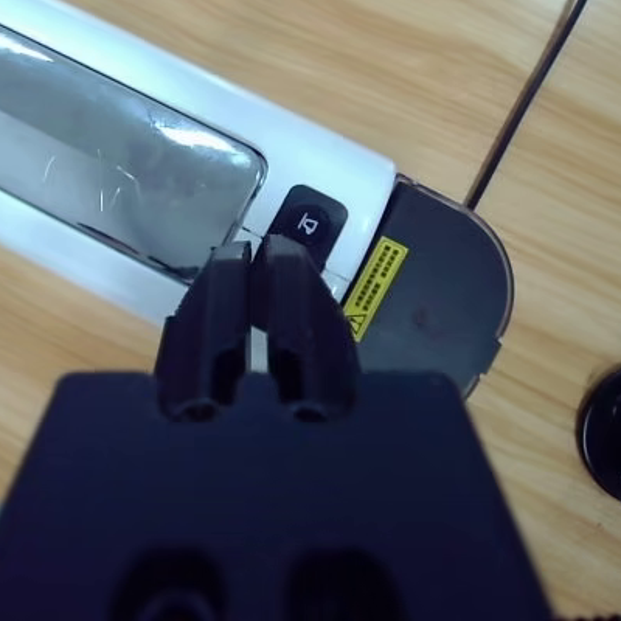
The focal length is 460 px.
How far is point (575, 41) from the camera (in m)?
0.347
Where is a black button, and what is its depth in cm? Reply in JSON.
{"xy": [311, 218], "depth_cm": 14.5}
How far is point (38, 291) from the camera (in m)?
0.380
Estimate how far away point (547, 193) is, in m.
0.350
